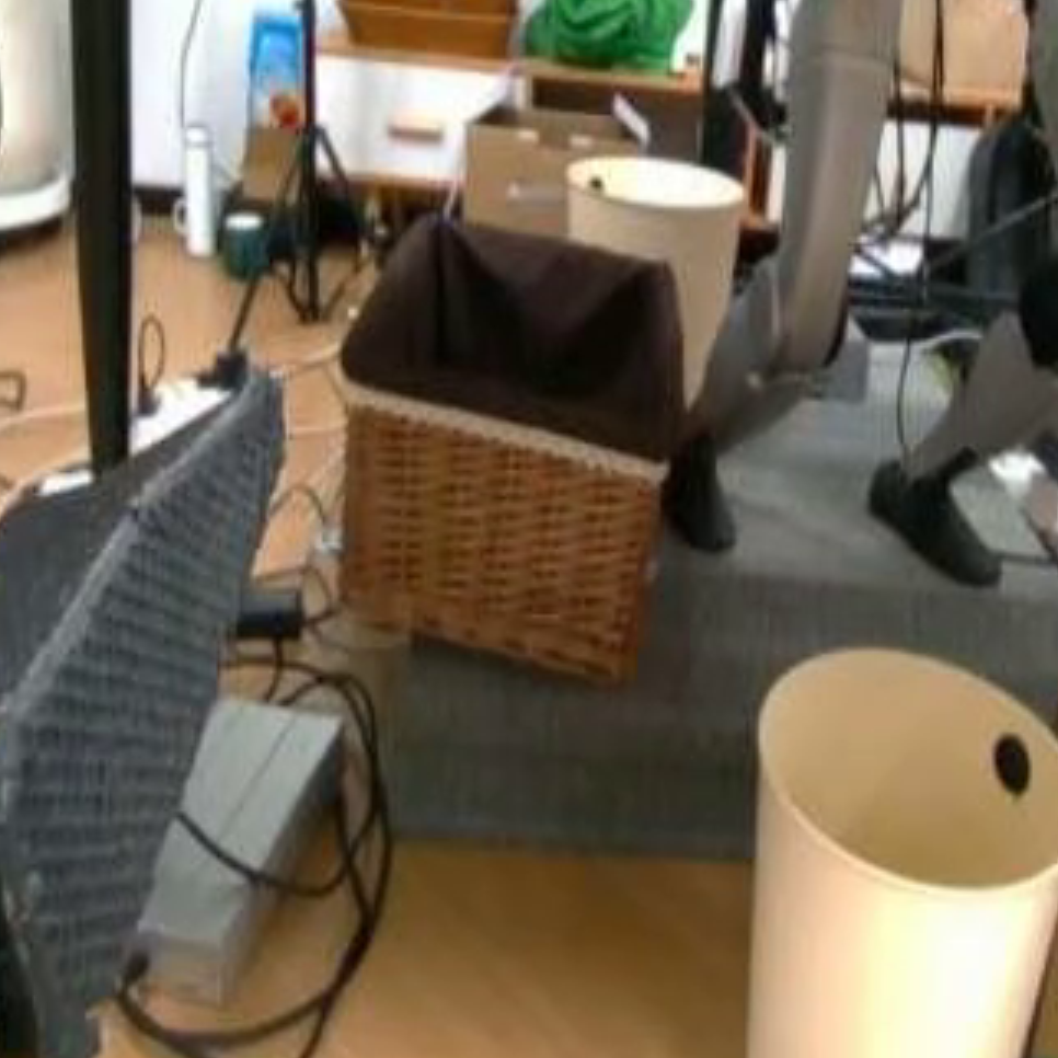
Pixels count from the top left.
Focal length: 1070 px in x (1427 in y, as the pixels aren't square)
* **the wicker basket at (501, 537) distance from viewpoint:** 40.2 inches
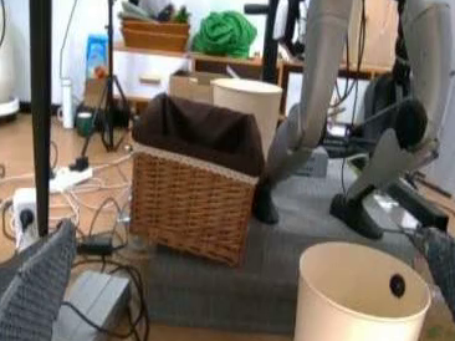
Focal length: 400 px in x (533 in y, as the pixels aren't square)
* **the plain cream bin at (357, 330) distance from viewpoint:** 25.1 inches
